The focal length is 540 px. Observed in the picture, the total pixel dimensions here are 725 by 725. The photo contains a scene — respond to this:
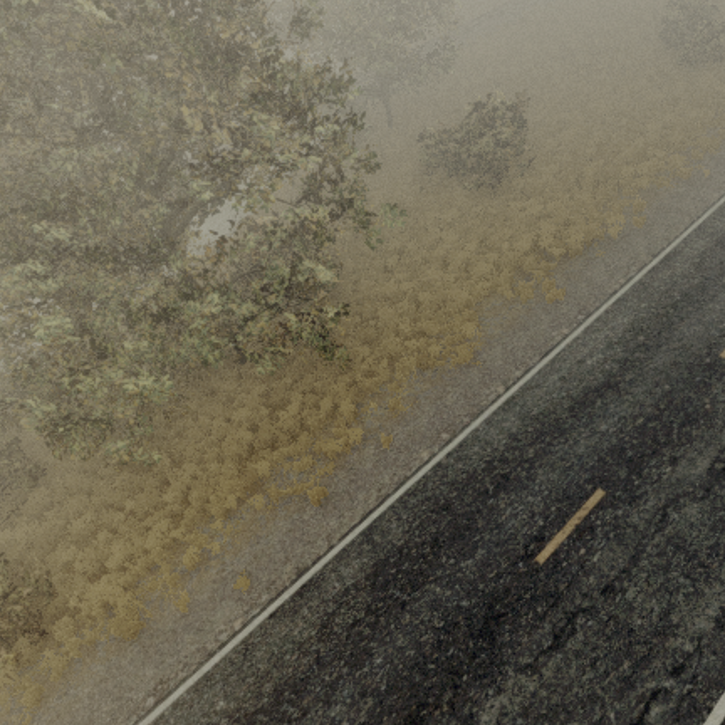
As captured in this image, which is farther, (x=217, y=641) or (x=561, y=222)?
(x=561, y=222)

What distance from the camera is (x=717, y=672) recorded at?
882 centimetres

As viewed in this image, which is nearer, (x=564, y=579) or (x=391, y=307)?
(x=564, y=579)

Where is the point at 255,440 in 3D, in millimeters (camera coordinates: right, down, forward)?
(-3076, 2278, 15867)

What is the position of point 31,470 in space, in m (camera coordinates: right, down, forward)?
(-10.20, 3.34, 17.17)

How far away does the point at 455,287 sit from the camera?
62.5ft

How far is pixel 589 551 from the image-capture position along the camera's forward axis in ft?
35.4

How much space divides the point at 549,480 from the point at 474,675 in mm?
4483

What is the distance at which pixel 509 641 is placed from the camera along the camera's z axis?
10035 millimetres

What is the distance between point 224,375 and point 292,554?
799 centimetres

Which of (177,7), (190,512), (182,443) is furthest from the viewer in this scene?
(182,443)

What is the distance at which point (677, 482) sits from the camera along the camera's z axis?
11295 mm

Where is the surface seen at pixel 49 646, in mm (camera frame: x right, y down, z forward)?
(-7478, 6827, 13338)

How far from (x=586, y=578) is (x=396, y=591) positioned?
387 centimetres

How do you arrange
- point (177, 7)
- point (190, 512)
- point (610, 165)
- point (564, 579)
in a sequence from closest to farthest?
point (564, 579) → point (177, 7) → point (190, 512) → point (610, 165)

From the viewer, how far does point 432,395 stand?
15.7m

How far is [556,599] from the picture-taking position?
10315 mm

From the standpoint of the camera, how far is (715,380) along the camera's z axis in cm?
1287

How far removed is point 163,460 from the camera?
642 inches

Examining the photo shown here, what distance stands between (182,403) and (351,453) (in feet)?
23.1

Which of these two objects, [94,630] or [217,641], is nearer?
[217,641]

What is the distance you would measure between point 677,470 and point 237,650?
33.7ft
